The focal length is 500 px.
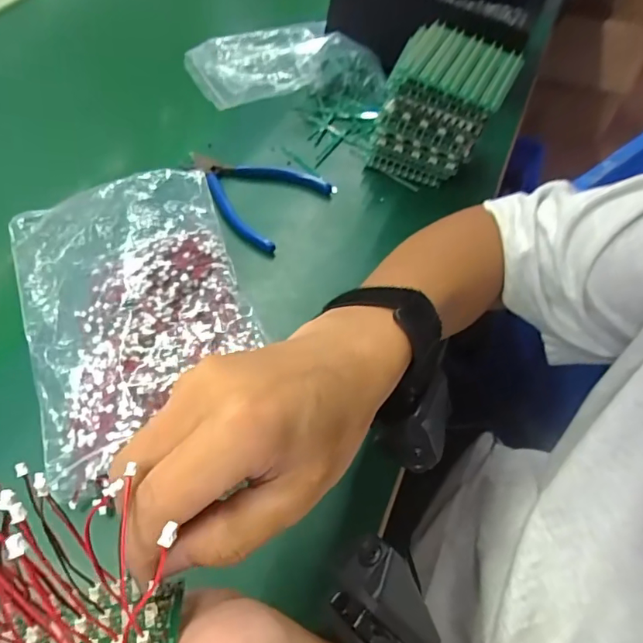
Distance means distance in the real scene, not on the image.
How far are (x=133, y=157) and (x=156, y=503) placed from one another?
1.054 metres

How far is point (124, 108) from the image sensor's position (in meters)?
1.037

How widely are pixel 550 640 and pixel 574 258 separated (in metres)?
0.250

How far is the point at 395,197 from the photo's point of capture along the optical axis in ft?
1.697

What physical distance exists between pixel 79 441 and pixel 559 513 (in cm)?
31.1

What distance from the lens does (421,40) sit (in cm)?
44.7

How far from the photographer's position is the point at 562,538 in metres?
0.332

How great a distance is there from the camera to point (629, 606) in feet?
0.932

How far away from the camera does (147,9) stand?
3.267 ft

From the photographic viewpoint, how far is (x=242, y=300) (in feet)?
1.305

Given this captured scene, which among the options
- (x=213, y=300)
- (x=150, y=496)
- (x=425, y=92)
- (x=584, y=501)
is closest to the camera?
(x=150, y=496)

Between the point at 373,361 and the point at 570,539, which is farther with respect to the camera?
the point at 570,539

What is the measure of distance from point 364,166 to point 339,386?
389 millimetres

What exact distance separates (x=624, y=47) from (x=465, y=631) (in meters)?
2.119

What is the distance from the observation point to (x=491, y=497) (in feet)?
1.552

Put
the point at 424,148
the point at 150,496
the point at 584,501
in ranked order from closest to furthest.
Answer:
1. the point at 150,496
2. the point at 584,501
3. the point at 424,148

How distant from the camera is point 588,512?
0.322 m

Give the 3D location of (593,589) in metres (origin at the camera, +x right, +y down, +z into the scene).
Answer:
(0.172, 0.170, 0.319)

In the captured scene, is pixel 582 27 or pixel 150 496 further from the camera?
pixel 582 27

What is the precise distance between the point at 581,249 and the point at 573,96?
1.806 meters

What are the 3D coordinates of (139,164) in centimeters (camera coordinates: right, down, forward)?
(-39.5, -34.1, 109.4)

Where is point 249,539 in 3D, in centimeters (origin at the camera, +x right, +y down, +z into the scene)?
(-2.6, 7.8, 18.0)

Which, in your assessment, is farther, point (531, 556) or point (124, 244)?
point (124, 244)
